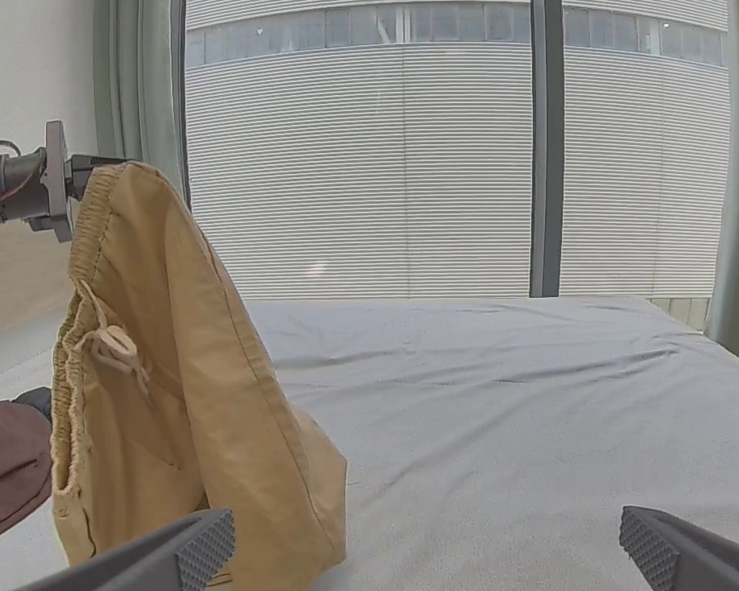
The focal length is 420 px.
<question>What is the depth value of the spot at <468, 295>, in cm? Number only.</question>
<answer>160.3</answer>
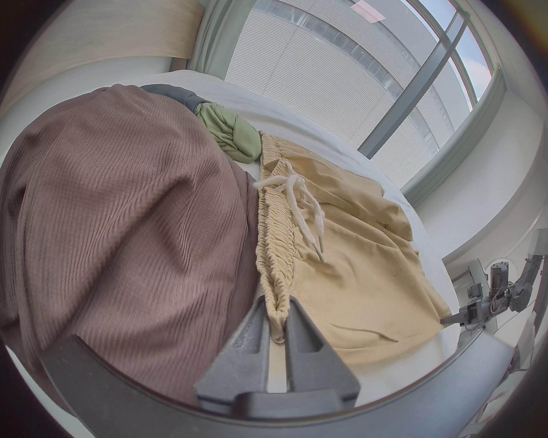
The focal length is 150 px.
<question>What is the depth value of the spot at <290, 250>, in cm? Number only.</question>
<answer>11.8</answer>
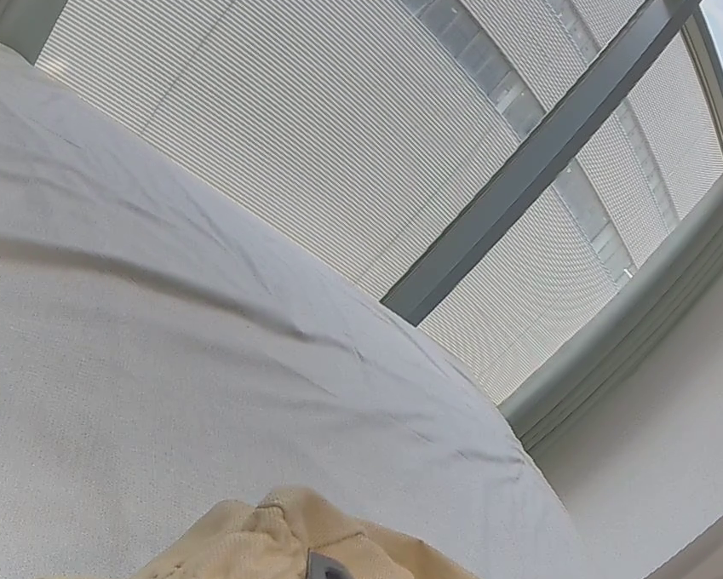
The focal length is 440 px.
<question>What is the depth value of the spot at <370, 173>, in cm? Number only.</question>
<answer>137.2</answer>
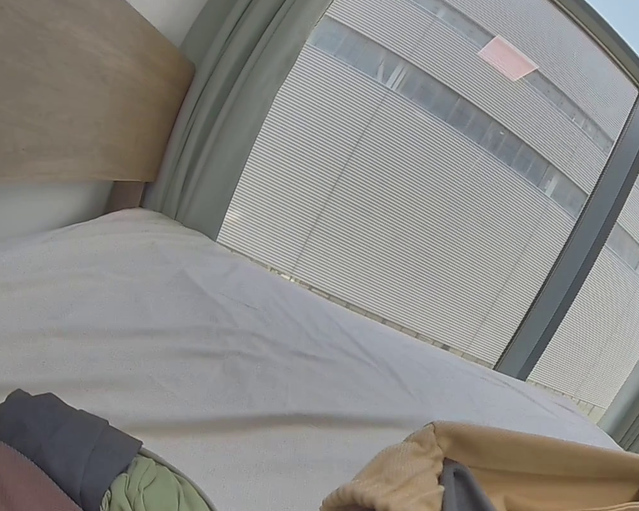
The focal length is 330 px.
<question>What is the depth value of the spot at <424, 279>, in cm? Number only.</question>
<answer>126.3</answer>
